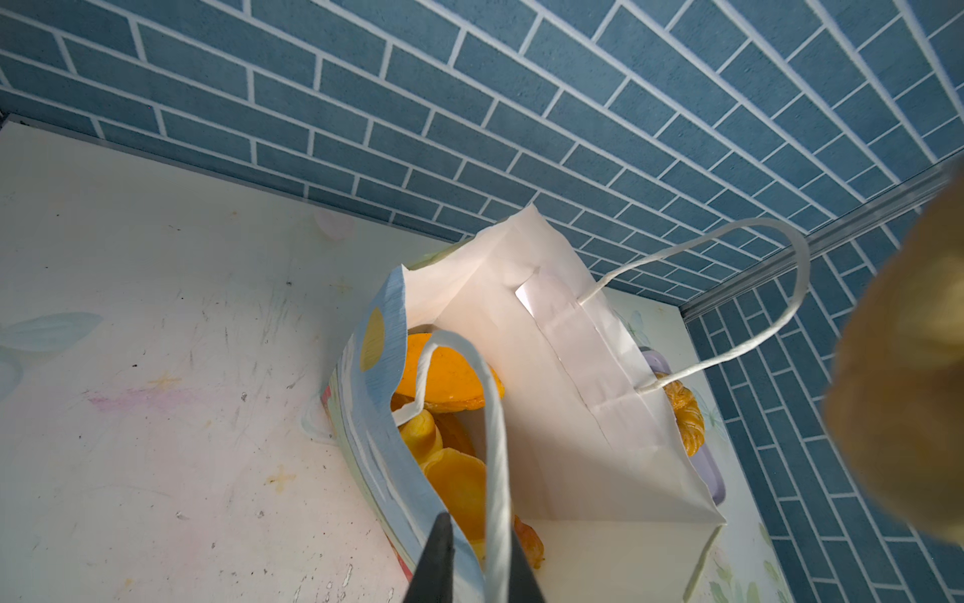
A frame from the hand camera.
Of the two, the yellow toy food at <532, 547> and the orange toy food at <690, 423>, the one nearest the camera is the yellow toy food.
